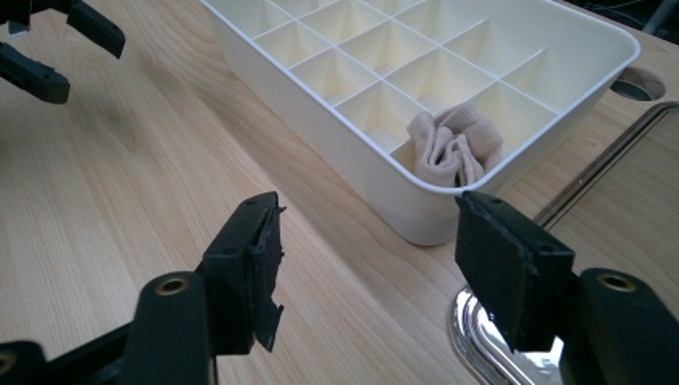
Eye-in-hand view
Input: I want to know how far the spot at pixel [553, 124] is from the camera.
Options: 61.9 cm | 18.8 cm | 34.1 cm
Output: 18.8 cm
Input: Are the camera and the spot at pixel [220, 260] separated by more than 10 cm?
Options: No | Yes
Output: No
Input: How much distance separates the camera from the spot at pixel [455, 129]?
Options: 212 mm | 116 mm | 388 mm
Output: 212 mm
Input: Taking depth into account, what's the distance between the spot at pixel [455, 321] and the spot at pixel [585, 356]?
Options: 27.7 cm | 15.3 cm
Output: 15.3 cm
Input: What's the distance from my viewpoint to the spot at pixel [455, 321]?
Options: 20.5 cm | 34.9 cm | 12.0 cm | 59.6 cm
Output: 20.5 cm
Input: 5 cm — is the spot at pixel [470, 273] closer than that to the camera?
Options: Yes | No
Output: No
